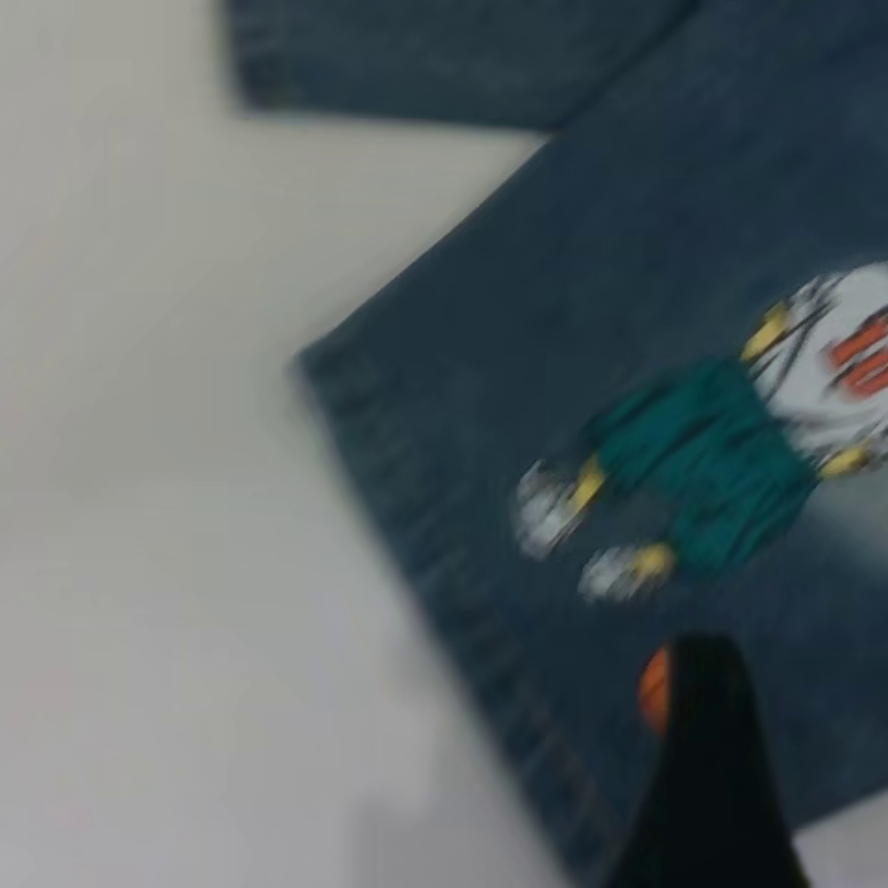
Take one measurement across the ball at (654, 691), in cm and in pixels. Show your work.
True size ≈ 2.1 cm
Edges: (654, 653), (654, 729)
Apparent size = 729 − 653 = 76 px
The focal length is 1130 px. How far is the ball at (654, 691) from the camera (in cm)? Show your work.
Depth = focal length × true size ÷ apparent size = 1130 × 2.1 ÷ 76 = 31.2 cm
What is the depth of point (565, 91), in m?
0.367
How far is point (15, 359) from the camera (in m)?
0.380
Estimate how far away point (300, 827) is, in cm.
33.9
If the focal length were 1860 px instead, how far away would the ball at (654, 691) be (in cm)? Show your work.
Depth = focal length × true size ÷ apparent size = 1860 × 2.1 ÷ 76 = 51.4 cm
